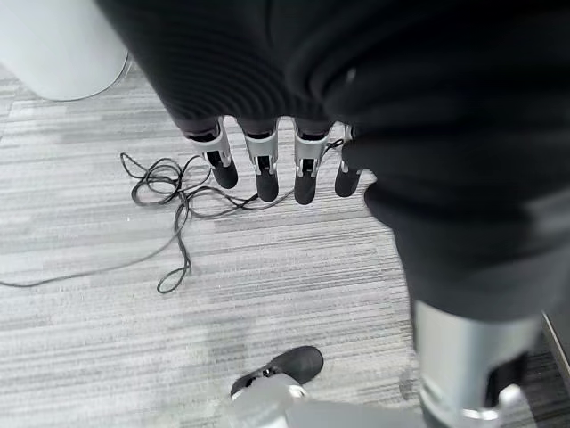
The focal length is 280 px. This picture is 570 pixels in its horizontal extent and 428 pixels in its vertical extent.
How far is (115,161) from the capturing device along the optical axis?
692 mm

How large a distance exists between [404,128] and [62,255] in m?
0.74

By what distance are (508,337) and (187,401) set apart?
1.896ft

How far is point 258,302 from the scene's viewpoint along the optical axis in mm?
586

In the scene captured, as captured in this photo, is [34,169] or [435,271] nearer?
[435,271]

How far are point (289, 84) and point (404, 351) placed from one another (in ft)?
2.05

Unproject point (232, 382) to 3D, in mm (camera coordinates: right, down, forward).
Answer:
(-112, 288, 525)

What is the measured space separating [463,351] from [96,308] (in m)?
0.66

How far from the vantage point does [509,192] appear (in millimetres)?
55

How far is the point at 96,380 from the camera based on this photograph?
51.0cm

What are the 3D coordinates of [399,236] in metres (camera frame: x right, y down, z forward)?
(0.031, 0.002, 0.078)

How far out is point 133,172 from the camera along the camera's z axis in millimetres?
683

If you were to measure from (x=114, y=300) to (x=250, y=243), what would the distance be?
296 mm

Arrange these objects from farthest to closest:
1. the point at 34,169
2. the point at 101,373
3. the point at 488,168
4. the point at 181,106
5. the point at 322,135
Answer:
1. the point at 34,169
2. the point at 101,373
3. the point at 322,135
4. the point at 181,106
5. the point at 488,168

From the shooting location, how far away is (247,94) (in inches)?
2.97

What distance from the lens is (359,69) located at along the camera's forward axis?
5.8cm

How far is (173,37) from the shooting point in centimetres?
5.9

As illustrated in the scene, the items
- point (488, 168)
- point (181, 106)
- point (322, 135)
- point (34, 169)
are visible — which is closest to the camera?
point (488, 168)

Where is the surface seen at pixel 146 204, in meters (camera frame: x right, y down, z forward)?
(-0.340, -0.061, 0.652)

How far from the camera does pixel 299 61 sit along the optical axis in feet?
0.20

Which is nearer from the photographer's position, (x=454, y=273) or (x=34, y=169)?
(x=454, y=273)

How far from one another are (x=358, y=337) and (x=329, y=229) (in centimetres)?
24.2
